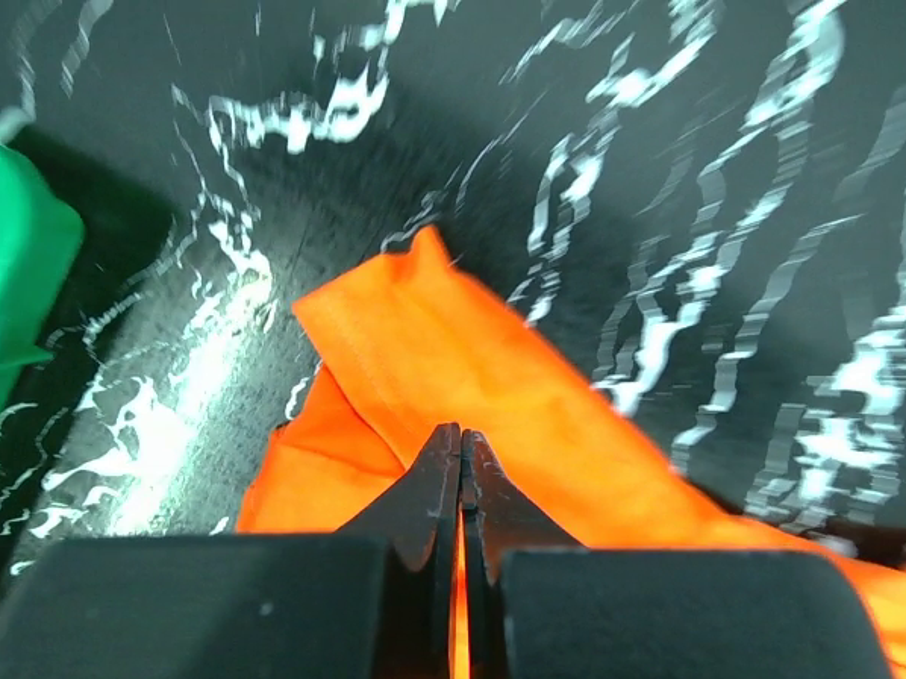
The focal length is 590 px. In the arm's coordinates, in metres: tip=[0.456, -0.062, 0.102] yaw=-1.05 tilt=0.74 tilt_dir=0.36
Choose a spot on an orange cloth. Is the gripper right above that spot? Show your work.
Orange cloth: at (423, 349)
Where the gripper would land: (437, 395)
Error right in the picture ≈ -0.004 m
Error up in the picture ≈ 0.016 m
Picture right, in the arm's axes = (cos(yaw), sin(yaw)) = (cos(-1.05), sin(-1.05)) = (0.498, -0.867)
Picture up, in the arm's axes = (-sin(yaw), cos(yaw)) = (0.867, 0.498)
Move = error right × picture right + error up × picture up = -0.004 × (0.498, -0.867) + 0.016 × (0.867, 0.498) = (0.012, 0.011) m
Goal = tip + move = (0.456, -0.062) + (0.012, 0.011) = (0.468, -0.051) m
Distance to move = √(0.012² + 0.011²) = 0.016 m
Lined up (within 0.02 m)? 0.016 < 0.02, so yes
